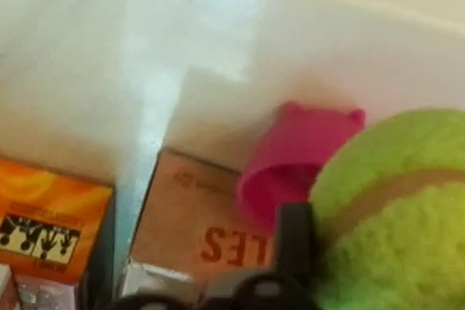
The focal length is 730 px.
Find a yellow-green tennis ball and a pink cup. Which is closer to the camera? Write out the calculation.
Yellow-green tennis ball: at (440, 197), depth ≈ 13.8 cm
Pink cup: at (309, 133), depth ≈ 26.8 cm
Comparison: 13.8 < 26.8
Closer to the camera: yellow-green tennis ball
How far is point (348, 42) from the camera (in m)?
0.250
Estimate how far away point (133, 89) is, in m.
0.287
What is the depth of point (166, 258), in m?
0.292
